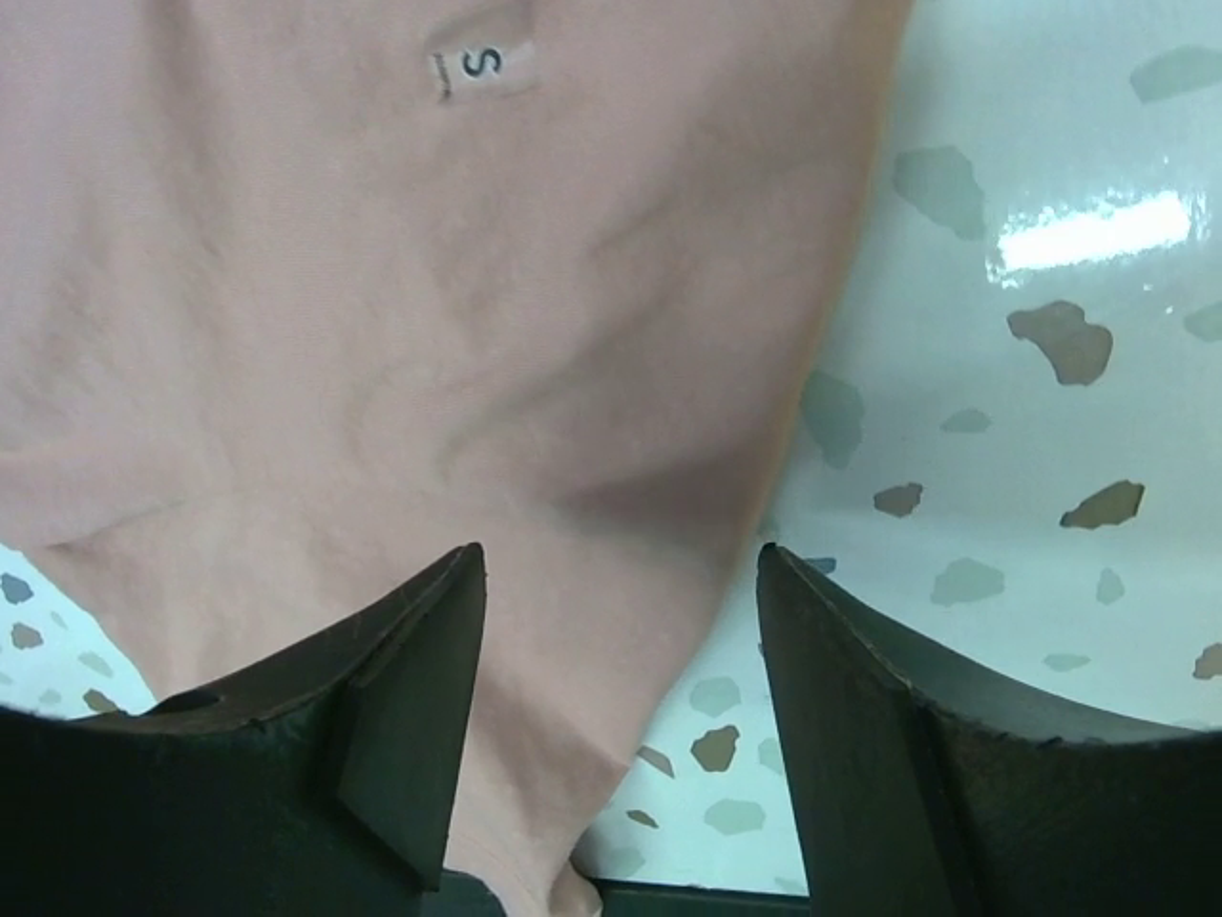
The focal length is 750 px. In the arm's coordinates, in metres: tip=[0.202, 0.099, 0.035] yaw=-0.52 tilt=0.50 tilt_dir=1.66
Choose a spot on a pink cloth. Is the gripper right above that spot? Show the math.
Pink cloth: at (379, 285)
Where the gripper would land: (651, 504)
Gap right in the picture ≈ -0.061 m
Gap up in the picture ≈ 0.046 m
Picture right, in the arm's axes = (cos(yaw), sin(yaw)) = (cos(-0.52), sin(-0.52)) = (0.868, -0.497)
Picture up, in the arm's axes = (-sin(yaw), cos(yaw)) = (0.497, 0.868)
Move = gap right · picture right + gap up · picture up = -0.061 · (0.868, -0.497) + 0.046 · (0.497, 0.868) = (-0.030, 0.070) m
New position = tip + move = (0.202, 0.099) + (-0.030, 0.070) = (0.172, 0.169) m
Length of the move = √((-0.030)² + 0.070²) = 0.076 m
Lined up (within 0.02 m)? 0.076 ≥ 0.02, so no
